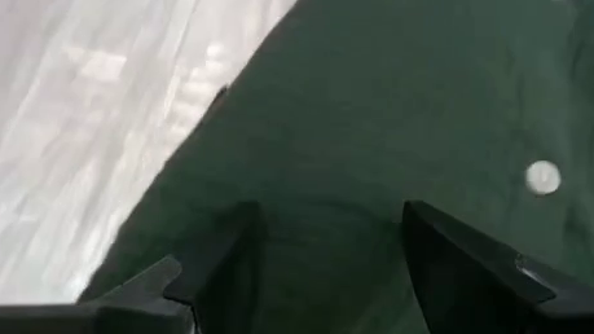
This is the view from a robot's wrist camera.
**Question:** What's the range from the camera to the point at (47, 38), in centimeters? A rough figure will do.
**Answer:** About 21 cm.

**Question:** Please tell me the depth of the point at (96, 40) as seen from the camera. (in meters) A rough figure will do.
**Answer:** About 0.21 m.

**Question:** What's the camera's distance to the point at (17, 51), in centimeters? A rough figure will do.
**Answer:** About 20 cm.

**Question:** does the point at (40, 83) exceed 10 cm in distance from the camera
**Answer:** Yep.

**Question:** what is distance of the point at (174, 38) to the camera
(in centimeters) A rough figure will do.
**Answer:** About 22 cm.

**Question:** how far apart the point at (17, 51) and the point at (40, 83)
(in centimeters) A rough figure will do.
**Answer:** About 2 cm.

